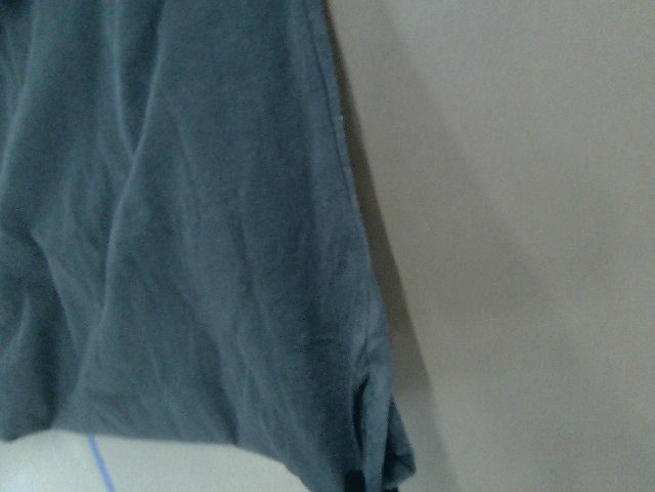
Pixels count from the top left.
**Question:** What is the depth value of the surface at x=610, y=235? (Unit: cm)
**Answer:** 13.3 cm

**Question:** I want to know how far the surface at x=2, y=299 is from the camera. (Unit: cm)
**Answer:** 31.5 cm

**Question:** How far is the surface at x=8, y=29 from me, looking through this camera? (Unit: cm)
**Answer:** 25.2 cm

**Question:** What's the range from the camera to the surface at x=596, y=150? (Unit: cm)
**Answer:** 13.0 cm

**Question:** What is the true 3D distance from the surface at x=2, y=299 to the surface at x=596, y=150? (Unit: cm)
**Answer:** 35.1 cm

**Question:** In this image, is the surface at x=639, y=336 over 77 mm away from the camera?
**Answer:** Yes

